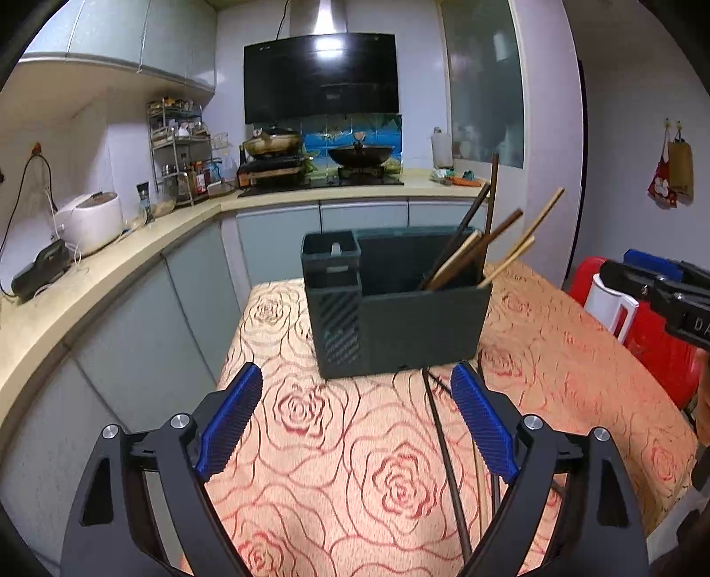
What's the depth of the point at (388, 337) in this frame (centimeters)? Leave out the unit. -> 30.0
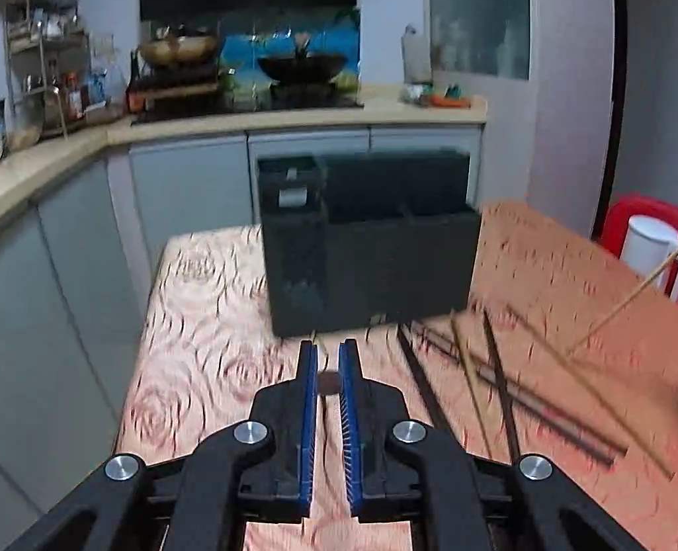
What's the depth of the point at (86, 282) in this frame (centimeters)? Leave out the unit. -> 90.3
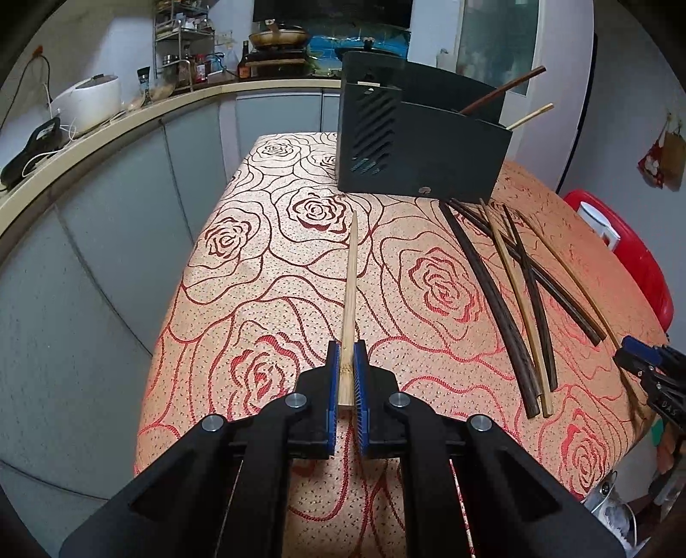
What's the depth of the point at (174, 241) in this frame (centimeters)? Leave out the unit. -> 70.8
